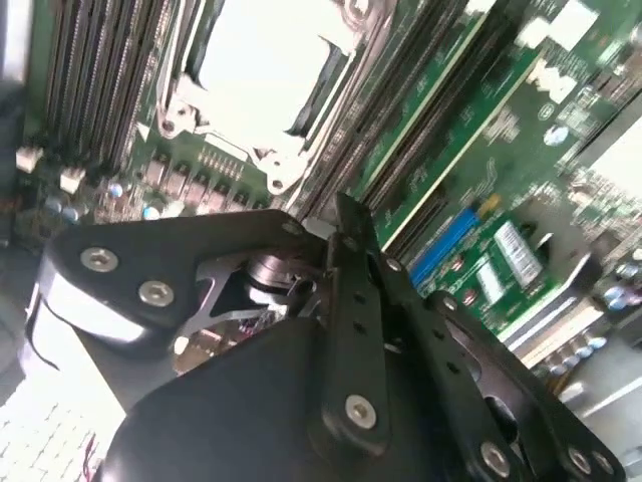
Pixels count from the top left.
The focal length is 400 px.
Query: Depth of pixel (322, 334) from the viewer? Give it in cm. Just the number.
Result: 8.4
Query: How far does pixel (167, 97) lie from the point of view of this shot? Give it in cm. Just the number.
Result: 17.1
Query: Let me know the depth of pixel (215, 264). Give it in cm. Just the number.
Result: 9.4
Query: Check which of pixel (371, 331) and pixel (406, 233) is farther from the camera.
Result: pixel (406, 233)
Query: Give the range difference of pixel (317, 140) relative to pixel (527, 417). Give it in cm. Just the number.
Result: 8.2
